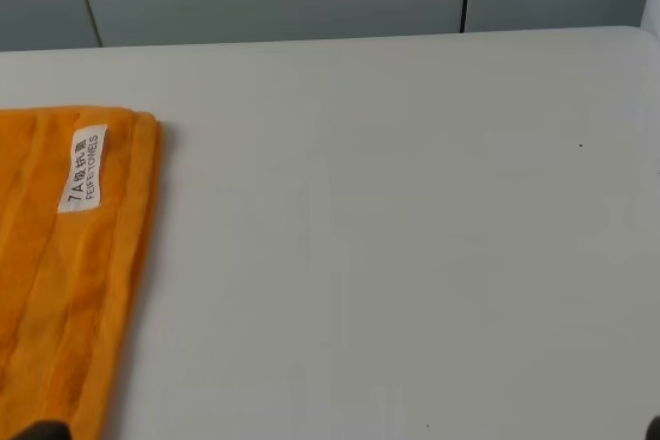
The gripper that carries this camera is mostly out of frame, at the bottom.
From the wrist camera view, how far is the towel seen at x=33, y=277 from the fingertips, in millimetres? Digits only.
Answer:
381
